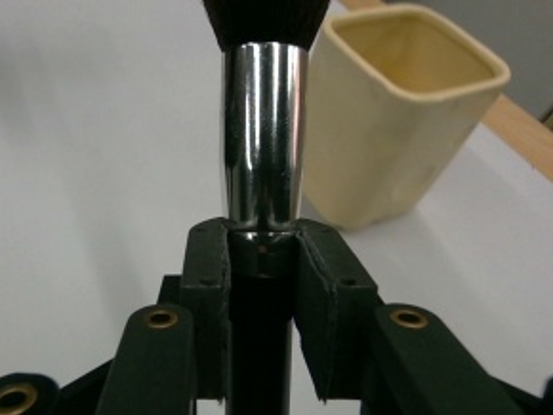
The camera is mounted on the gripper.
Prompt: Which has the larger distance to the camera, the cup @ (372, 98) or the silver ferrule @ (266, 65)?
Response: cup

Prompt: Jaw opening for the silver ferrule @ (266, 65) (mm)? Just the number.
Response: 16

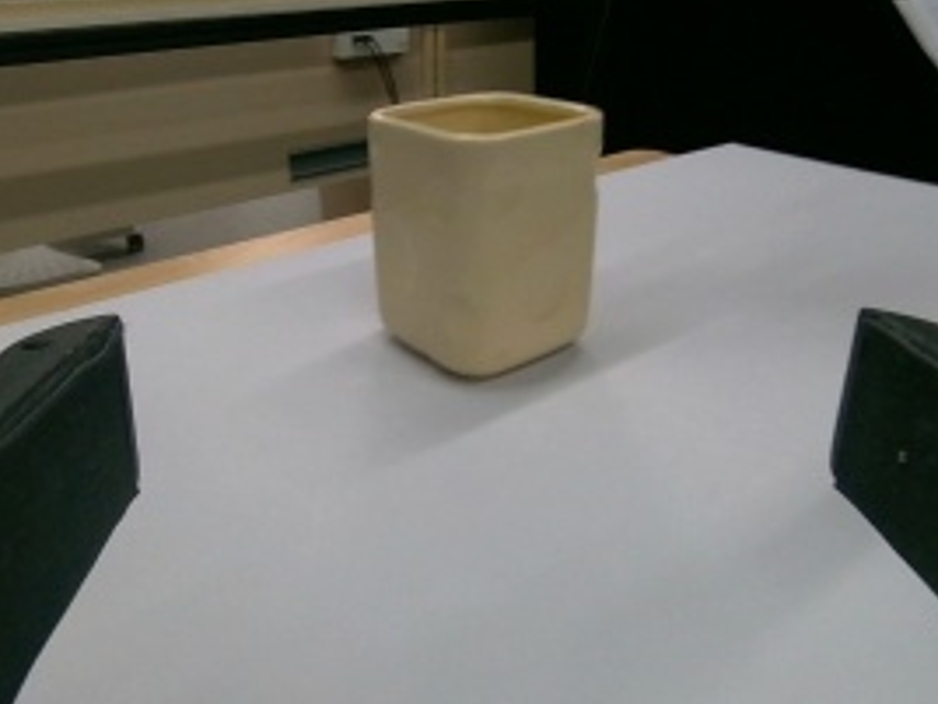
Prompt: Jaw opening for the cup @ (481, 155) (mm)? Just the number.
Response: 96

